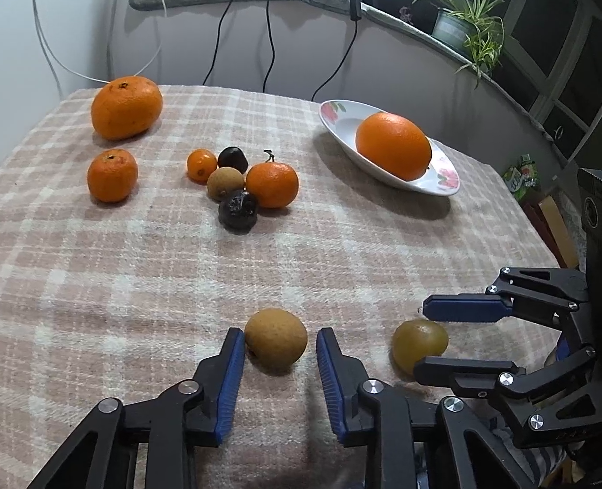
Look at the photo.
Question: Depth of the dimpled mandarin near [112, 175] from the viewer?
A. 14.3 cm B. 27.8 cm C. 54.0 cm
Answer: A

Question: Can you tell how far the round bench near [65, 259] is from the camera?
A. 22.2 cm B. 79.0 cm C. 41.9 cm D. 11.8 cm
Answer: D

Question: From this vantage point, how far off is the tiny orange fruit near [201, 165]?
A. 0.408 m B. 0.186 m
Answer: B

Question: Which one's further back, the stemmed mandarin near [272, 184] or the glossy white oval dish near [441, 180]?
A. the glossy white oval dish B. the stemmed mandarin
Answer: A

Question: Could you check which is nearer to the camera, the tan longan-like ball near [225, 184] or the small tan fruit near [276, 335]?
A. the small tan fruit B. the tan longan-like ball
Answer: A

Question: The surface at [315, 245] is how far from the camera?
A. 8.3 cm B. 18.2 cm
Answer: B

